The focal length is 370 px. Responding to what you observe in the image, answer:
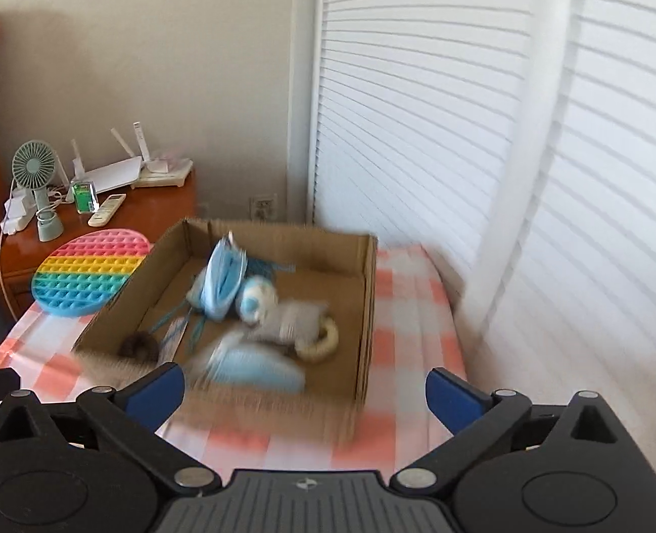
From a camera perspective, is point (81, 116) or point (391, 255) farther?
point (81, 116)

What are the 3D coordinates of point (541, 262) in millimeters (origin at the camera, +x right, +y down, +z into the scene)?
(200, -5, 313)

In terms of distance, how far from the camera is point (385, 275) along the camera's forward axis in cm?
50.5

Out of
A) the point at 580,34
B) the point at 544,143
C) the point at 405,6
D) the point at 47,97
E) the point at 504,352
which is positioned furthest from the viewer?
the point at 47,97

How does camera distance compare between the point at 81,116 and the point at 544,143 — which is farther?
the point at 81,116

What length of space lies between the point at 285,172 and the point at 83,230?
2.000ft

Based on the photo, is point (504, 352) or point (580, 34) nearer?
point (580, 34)

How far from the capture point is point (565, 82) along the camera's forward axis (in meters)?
0.242

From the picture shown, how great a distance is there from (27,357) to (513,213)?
0.566 m

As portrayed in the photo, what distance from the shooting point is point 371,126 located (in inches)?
26.86

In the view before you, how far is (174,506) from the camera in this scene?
0.045 metres

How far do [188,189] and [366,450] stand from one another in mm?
728

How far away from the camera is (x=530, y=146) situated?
29.8cm

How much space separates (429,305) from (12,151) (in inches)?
42.94

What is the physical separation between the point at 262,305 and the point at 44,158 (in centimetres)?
59.6

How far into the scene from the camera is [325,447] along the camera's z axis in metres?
0.292

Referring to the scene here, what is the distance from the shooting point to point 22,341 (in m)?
0.353

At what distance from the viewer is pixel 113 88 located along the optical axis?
2.533 ft

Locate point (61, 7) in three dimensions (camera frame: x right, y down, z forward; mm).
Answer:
(-642, -658, 585)

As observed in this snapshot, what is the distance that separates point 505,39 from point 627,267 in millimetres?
271

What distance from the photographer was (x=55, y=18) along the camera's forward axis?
595 millimetres

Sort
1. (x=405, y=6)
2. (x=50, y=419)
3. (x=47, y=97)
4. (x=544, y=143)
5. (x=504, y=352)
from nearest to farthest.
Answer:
(x=50, y=419) < (x=544, y=143) < (x=504, y=352) < (x=405, y=6) < (x=47, y=97)

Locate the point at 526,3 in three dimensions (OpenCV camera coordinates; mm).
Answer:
(210, -273, 278)
